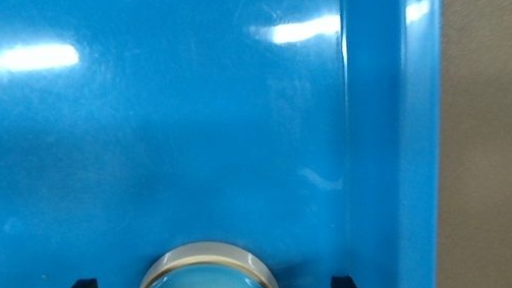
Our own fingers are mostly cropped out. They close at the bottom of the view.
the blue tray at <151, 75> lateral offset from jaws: left: 25 mm
